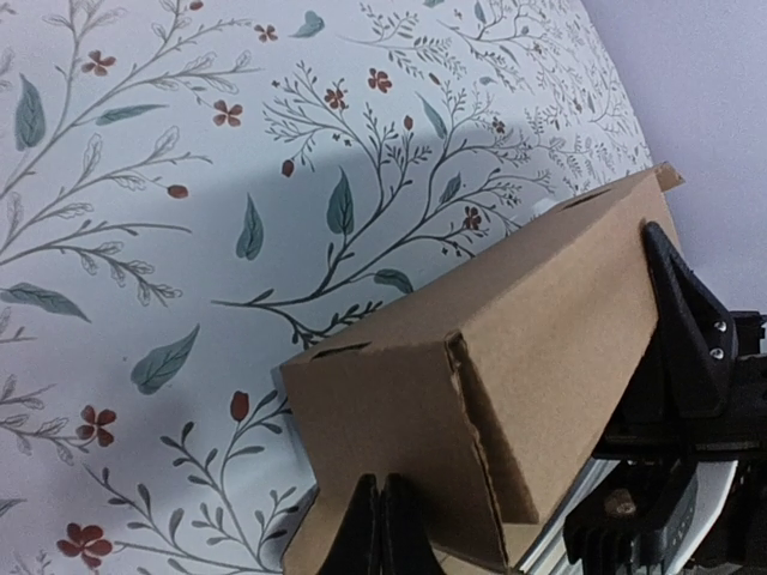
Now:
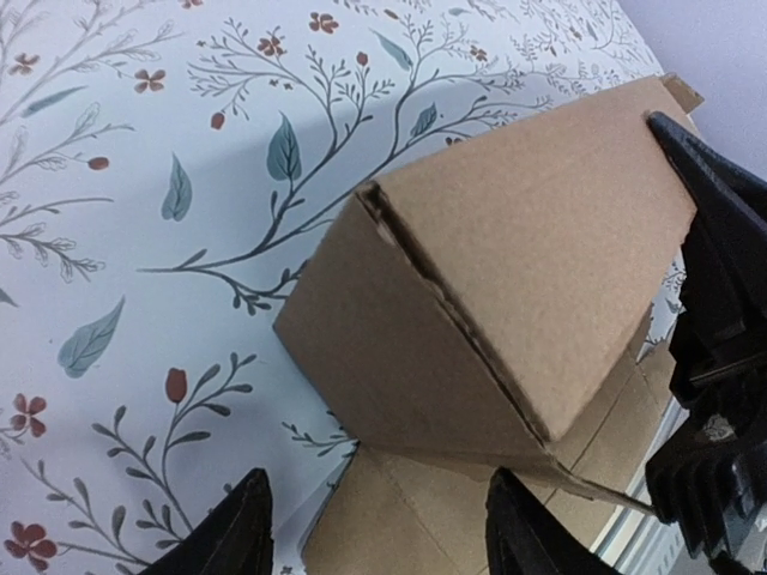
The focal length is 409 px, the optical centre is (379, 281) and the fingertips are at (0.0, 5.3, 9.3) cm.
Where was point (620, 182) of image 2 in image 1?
[611, 304]
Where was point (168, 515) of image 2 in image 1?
[221, 516]
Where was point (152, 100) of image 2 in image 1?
[230, 135]
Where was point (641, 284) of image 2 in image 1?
[610, 398]
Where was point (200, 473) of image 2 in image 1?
[251, 481]
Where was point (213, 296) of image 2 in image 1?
[276, 331]
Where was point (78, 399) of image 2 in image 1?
[148, 414]
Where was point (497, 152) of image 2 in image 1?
[538, 290]
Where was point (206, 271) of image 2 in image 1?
[272, 309]
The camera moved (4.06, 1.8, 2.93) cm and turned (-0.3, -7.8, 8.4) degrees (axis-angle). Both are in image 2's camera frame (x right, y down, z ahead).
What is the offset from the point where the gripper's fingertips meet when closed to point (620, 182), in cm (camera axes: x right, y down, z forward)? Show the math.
In image 1: (611, 304)
Lens distortion: too large to triangulate
Depth by eye ≈ 8.7 cm
Right of the camera ≈ 5.9 cm
Down from the camera ≈ -2.4 cm
Offset = (right, down, depth) − fingertips = (5.9, -2.4, 8.7) − (0.0, 5.3, 9.3) = (5.9, -7.7, -0.6) cm
Between the fingers? no
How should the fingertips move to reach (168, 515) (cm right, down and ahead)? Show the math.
In image 1: (221, 516)
Lens distortion: too large to triangulate
Depth by eye ≈ 10.7 cm
Right of the camera ≈ -6.9 cm
Down from the camera ≈ 7.7 cm
Offset = (right, down, depth) − fingertips = (-6.9, 7.7, 10.7) − (0.0, 5.3, 9.3) = (-6.9, 2.4, 1.4) cm
Between the fingers? no
